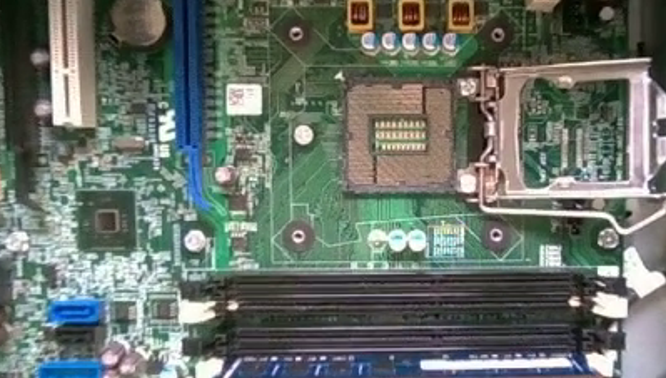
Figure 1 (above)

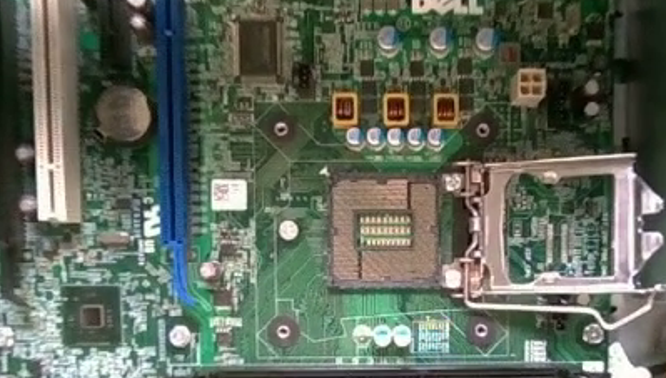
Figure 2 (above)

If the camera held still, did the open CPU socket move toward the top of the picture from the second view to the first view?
yes
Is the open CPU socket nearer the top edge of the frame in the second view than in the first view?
no
